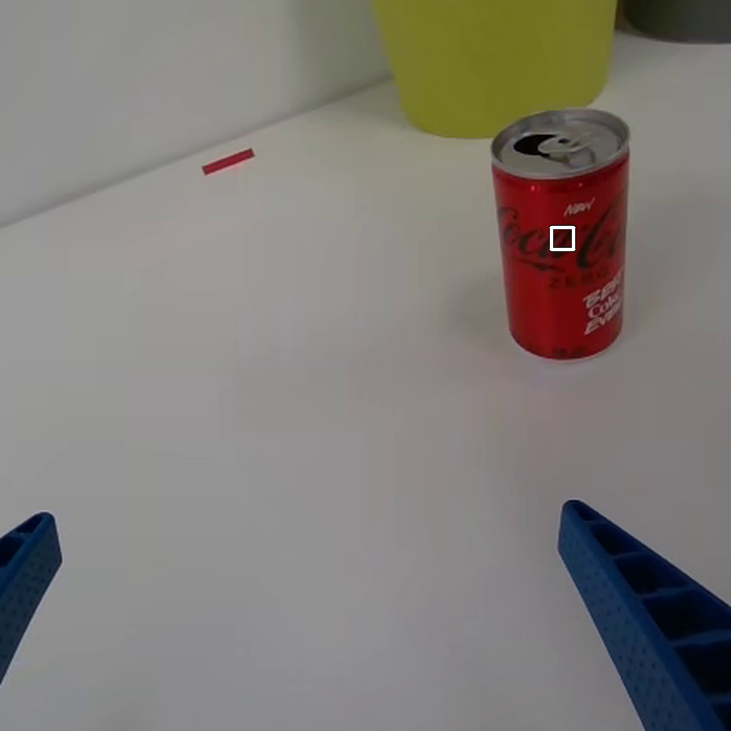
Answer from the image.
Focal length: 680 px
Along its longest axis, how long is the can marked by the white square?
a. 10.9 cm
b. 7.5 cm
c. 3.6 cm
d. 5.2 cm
a
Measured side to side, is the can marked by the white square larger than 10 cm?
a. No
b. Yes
a
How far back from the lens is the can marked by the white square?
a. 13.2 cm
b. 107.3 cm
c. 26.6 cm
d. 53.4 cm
c
